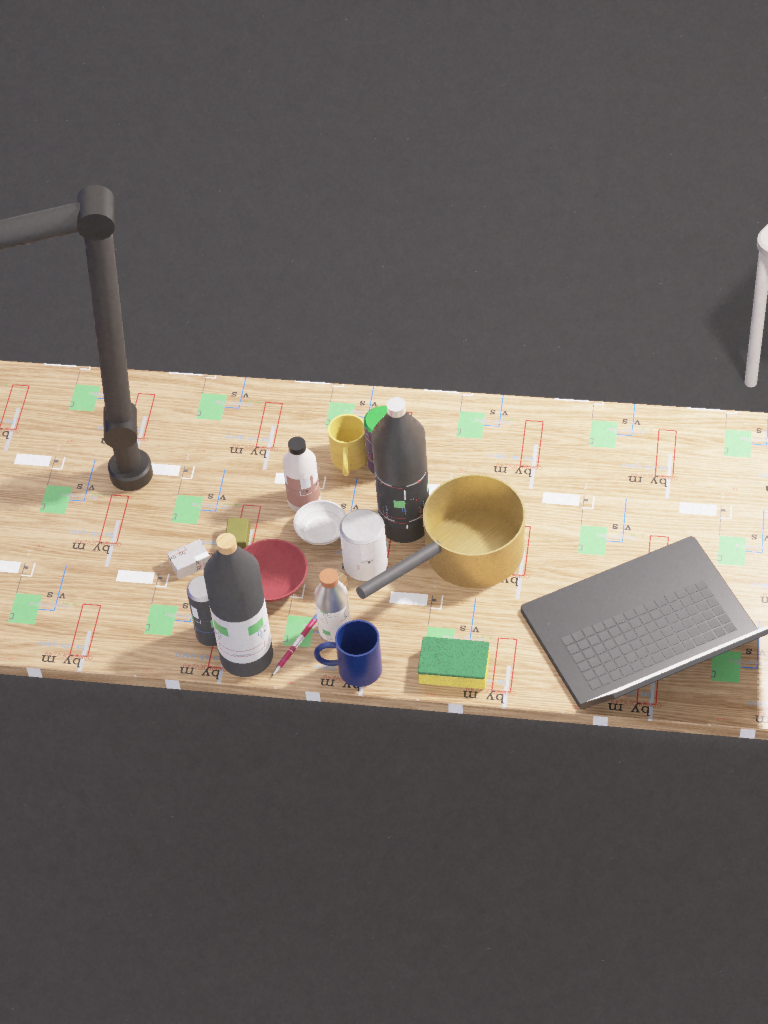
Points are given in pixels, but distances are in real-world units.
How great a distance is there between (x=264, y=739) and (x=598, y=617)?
3.817 ft

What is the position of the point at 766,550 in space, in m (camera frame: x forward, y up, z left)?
(3.797, -0.064, -0.639)

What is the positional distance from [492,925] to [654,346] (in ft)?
5.033

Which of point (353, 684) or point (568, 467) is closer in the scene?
point (353, 684)

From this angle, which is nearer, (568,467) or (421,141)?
(568,467)

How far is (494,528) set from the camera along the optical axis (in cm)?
385.1

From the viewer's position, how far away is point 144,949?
4395 mm

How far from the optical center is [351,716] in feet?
15.404

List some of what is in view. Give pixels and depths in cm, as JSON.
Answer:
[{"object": "can", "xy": [363, 544], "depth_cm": 371.7}]

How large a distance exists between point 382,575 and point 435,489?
0.690 feet

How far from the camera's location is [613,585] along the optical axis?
375.5 centimetres

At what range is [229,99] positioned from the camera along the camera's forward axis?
5865 millimetres

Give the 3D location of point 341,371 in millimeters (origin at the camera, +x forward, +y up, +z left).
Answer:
(5275, 326, 99)

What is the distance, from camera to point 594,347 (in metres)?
5.279

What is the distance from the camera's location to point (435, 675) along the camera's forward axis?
364.6 centimetres

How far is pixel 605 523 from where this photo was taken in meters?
3.850

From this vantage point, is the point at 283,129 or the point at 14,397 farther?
the point at 283,129

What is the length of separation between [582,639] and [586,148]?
2.291 m
